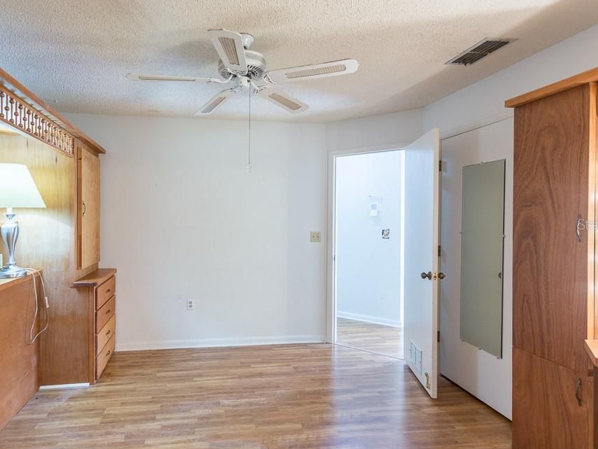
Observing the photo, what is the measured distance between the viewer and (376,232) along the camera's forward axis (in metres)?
5.15

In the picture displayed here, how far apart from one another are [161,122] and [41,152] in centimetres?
132

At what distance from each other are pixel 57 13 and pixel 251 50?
1010 millimetres

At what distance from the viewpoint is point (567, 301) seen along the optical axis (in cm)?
191

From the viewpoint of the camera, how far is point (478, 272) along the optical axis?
115 inches

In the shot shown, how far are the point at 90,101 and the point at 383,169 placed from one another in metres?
3.46

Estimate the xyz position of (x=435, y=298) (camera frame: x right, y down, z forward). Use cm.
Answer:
(102, 55, 291)

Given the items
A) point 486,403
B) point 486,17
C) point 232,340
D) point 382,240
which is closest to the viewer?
point 486,17

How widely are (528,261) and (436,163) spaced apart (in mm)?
1034

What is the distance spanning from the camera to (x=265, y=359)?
144 inches

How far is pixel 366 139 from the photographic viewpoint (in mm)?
3964

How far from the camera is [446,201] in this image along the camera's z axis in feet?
10.8

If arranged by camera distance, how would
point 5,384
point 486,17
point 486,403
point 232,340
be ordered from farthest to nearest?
point 232,340, point 486,403, point 5,384, point 486,17

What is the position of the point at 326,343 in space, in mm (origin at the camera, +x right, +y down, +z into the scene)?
(296, 1286, 4163)

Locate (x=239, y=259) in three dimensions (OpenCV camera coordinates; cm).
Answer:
(-64, 37, 410)

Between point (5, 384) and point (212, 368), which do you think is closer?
point (5, 384)

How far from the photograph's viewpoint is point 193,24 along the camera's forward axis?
1.98 m

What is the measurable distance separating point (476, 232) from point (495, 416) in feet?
4.21

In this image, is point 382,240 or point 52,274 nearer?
point 52,274

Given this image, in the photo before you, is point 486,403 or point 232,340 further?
point 232,340

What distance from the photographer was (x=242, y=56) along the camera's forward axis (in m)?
1.82

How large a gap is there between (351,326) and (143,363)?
2.55 m

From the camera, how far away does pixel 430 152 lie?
2997mm
